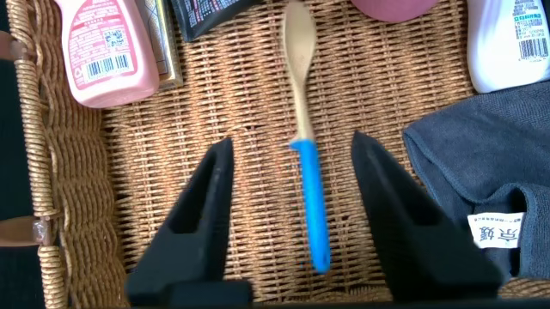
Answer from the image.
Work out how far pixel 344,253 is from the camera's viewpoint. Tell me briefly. 21.1 cm or so.
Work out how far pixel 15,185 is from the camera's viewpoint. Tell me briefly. 16.2 cm or so.
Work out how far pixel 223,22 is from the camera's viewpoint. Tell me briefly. 21.4 cm or so.
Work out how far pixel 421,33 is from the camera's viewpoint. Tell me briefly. 21.5 cm or so.
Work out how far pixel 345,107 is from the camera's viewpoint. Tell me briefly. 21.5 cm or so.
